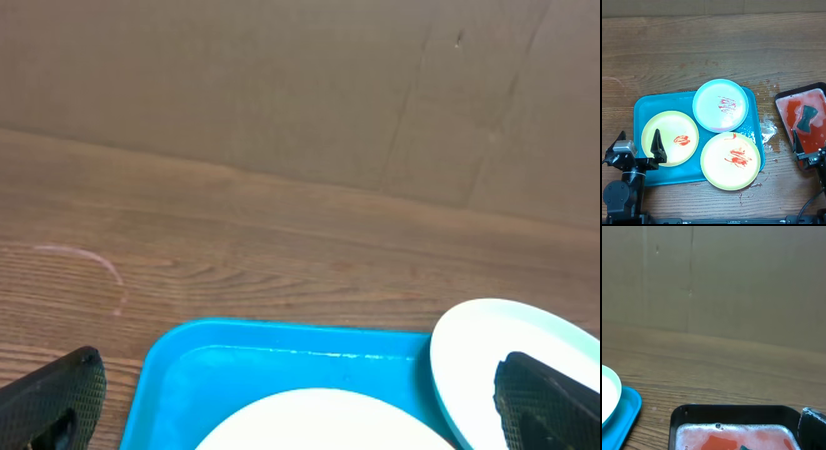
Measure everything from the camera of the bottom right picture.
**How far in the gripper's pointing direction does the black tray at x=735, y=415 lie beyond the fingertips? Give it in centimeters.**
17 centimeters.

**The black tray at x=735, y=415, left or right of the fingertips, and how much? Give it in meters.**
Right by 0.06 meters.

